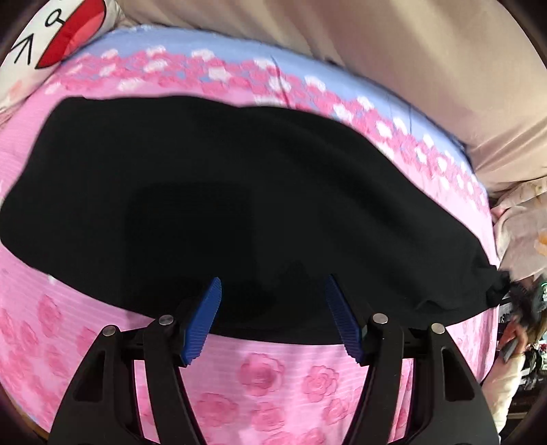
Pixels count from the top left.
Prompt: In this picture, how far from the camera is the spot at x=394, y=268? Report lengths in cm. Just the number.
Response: 19.4

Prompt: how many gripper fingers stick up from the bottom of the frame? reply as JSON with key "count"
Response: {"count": 2}

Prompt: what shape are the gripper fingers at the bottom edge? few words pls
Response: long, narrow, tapering to blunt tips

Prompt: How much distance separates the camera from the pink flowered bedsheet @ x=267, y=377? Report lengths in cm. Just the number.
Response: 14.1

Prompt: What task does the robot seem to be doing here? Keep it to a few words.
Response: folding or straightening clothing

